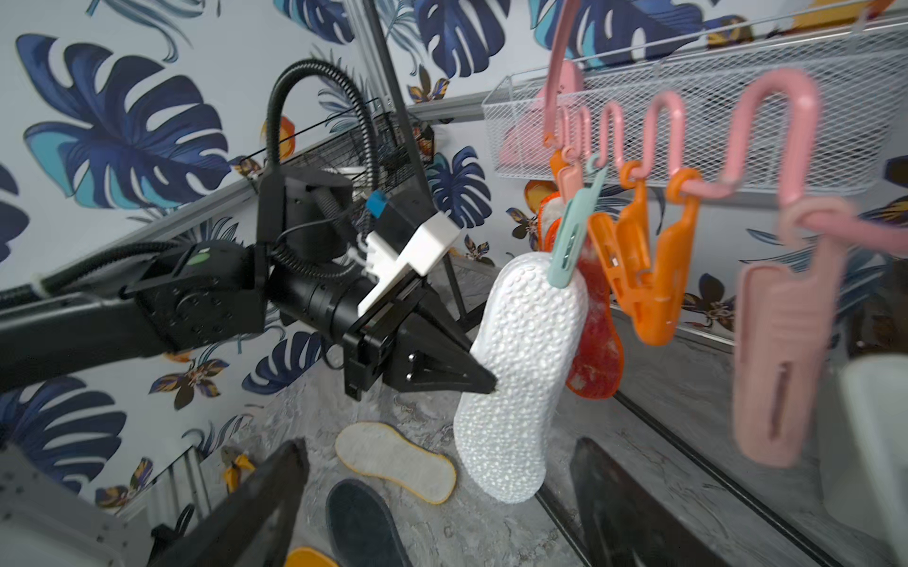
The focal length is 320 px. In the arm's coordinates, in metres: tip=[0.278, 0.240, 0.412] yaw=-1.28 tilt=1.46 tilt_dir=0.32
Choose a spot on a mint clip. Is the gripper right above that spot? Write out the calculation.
Mint clip: pixel (572, 235)
Where the gripper would land: below the image
Offset right in the image ~ 0.077 m
Offset up in the image ~ 0.118 m
Image right, in the arm's axes = (cos(yaw), sin(yaw)) = (cos(-1.28), sin(-1.28)) = (0.287, -0.958)
Image up, in the arm's axes = (-sin(yaw), cos(yaw)) = (0.958, 0.287)
Move = offset right * image right + offset up * image up = 0.077 * (0.287, -0.958) + 0.118 * (0.958, 0.287) = (0.135, -0.040) m
Target = tip + move = (0.278, 0.240) + (0.135, -0.040) = (0.413, 0.200) m
Distance to move = sqrt(0.135**2 + (-0.040)**2) = 0.141 m
Lined up (within 0.02 m)? 0.141 >= 0.02, so no
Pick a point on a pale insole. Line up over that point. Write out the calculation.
Pale insole: pixel (520, 372)
Where the gripper would land: below the image
Offset right in the image ~ 0.034 m
Offset up in the image ~ 0.112 m
Image right, in the arm's axes = (cos(yaw), sin(yaw)) = (cos(-1.28), sin(-1.28)) = (0.287, -0.958)
Image up, in the arm's axes = (-sin(yaw), cos(yaw)) = (0.958, 0.287)
Move = offset right * image right + offset up * image up = 0.034 * (0.287, -0.958) + 0.112 * (0.958, 0.287) = (0.117, 0.000) m
Target = tip + move = (0.278, 0.240) + (0.117, 0.000) = (0.395, 0.240) m
Distance to move = sqrt(0.117**2 + 0.000**2) = 0.117 m
Lined up to begin with (within 0.02 m)? 0.117 >= 0.02, so no
